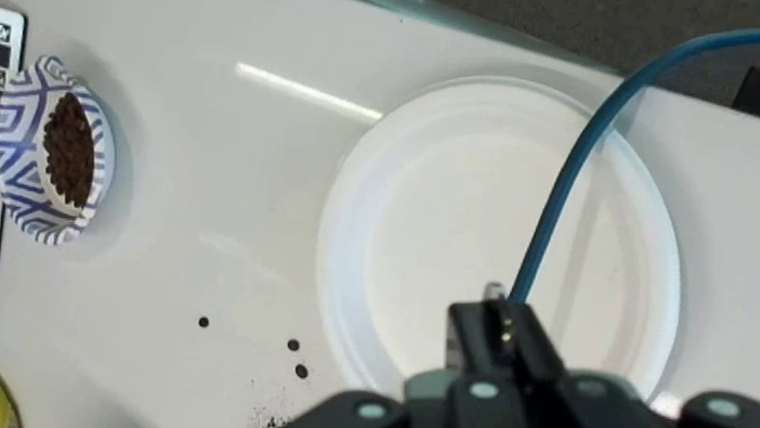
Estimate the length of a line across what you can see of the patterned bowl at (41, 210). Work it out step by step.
True size ≈ 15.5 cm
Opposite edges: (45, 56), (64, 242)
Apparent size = sqrt((64 - 45)^2 + (242 - 56)^2) = 187 px
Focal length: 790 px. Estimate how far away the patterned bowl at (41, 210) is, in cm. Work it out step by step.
Distance = focal length * true size / apparent size = 790 * 15.5 / 187 = 65.5 cm
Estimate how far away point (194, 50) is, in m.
0.59
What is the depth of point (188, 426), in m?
0.63
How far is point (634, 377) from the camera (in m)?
0.40
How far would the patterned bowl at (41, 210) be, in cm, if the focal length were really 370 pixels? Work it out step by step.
Distance = focal length * true size / apparent size = 370 * 15.5 / 187 = 30.7 cm
